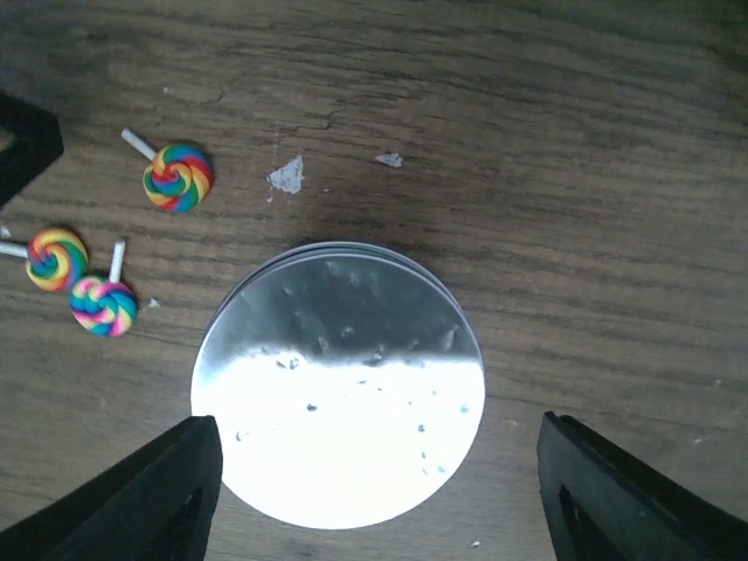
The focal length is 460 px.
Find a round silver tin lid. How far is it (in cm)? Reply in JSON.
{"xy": [339, 373], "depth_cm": 12.8}
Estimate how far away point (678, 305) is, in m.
0.194
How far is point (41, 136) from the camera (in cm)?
15.3
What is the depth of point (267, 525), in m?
0.210
